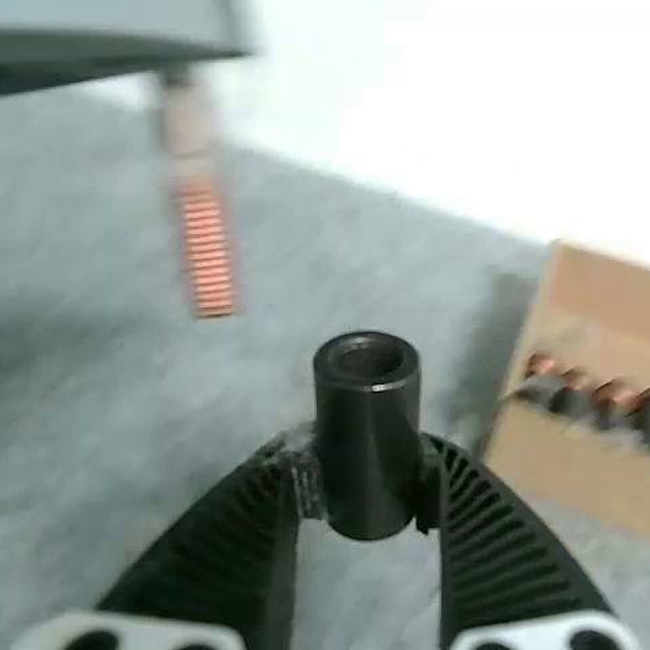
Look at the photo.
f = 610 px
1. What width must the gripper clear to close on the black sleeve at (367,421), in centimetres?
2.0 cm
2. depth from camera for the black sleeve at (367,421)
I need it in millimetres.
104 mm
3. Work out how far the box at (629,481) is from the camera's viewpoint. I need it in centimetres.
23.5 cm
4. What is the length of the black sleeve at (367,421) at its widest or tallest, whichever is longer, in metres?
0.040 m
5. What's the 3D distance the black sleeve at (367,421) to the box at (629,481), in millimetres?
167 mm
